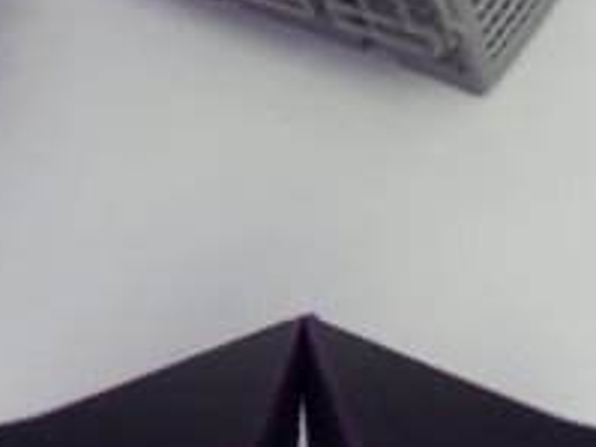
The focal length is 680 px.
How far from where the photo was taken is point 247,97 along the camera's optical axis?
1.023 feet

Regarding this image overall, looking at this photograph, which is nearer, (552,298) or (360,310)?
(552,298)

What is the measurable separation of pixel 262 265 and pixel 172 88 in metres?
0.12

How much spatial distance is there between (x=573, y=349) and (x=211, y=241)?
154 mm

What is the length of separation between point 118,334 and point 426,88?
0.554 feet

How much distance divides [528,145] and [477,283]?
0.06 m

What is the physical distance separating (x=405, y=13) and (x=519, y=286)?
103 mm

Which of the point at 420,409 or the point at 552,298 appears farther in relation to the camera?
the point at 552,298

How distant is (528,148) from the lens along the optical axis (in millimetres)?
242

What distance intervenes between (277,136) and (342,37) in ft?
0.18

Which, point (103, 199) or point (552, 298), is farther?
point (103, 199)

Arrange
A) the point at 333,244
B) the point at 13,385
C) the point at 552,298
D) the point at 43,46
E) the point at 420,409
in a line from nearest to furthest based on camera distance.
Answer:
the point at 420,409 < the point at 552,298 < the point at 333,244 < the point at 13,385 < the point at 43,46

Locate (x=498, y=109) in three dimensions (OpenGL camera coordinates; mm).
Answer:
(78, 43, -253)

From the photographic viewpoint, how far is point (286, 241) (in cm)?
27.2

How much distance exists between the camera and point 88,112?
359 mm

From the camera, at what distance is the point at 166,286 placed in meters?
0.29

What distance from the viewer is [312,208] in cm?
27.3

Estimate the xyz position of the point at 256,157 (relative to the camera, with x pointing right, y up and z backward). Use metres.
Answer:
(-0.018, 0.029, -0.295)

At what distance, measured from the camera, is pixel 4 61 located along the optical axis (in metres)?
0.42

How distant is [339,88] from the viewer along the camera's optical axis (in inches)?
11.41

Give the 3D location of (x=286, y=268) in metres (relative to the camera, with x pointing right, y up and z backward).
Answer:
(-0.005, -0.018, -0.268)

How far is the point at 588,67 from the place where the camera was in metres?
0.24

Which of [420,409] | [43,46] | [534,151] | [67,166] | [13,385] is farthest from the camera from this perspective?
[43,46]
